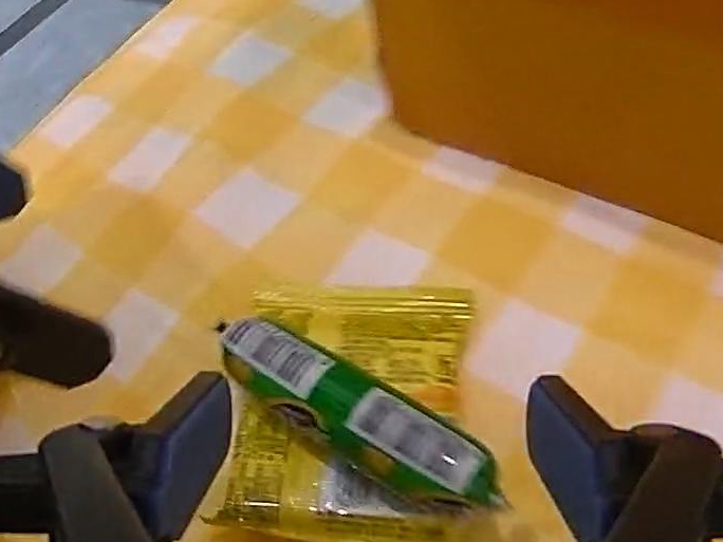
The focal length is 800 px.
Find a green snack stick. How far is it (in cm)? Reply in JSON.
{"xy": [395, 442], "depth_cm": 18.2}
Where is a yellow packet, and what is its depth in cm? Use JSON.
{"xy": [402, 337], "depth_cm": 22.6}
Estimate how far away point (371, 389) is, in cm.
19.1
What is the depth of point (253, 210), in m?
0.277
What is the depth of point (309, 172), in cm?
28.8
